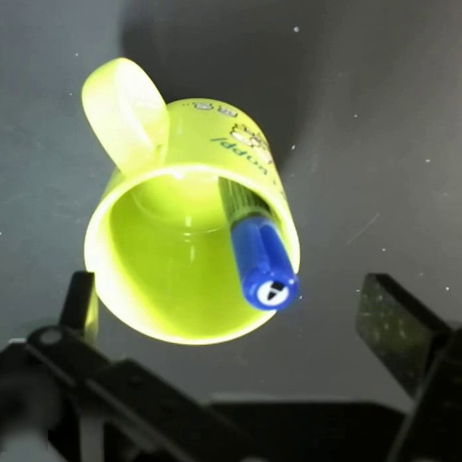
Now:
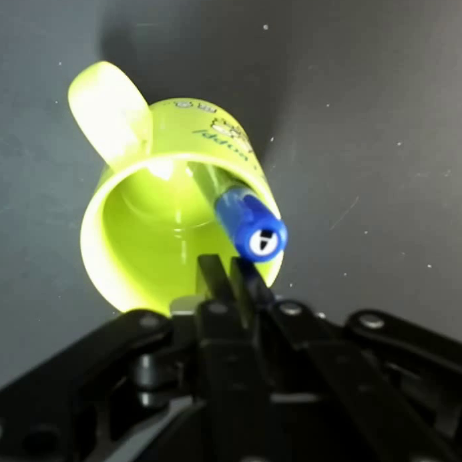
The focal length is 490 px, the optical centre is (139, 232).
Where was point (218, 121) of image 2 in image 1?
[238, 127]
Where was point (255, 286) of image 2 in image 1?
on the gripper
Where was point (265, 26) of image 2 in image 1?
[296, 28]
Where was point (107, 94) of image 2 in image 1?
[123, 96]
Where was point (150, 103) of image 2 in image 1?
[168, 102]
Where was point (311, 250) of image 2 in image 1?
[324, 263]
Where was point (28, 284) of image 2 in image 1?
[31, 276]
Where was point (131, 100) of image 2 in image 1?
[149, 100]
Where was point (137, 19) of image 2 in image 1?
[161, 12]
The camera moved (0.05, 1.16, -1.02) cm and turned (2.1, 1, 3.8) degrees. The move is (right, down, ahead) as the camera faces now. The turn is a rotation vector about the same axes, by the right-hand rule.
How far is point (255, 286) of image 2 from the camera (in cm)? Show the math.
Same point in image 1: it moves with the camera, so can't triangulate
Depth ≈ 14.7 cm
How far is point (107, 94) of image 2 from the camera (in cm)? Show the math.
Same point in image 1: (123, 96)
Lens distortion: small
Without the rotation = (123, 96) rotated by (-2.1, -1, -3.8) degrees = (106, 117)
Shift in y = 117 − 94 = 23 px
Pixels from centre = 117 − 232 = -115 px
Depth = (focal length × move down − pixels from centre × move ahead) / shift = (490 × 1.16 − (-115) × (-1.02)) / 23 = (568.4 − 117.3) / 23 = 451.1 / 23 = 19.6 cm
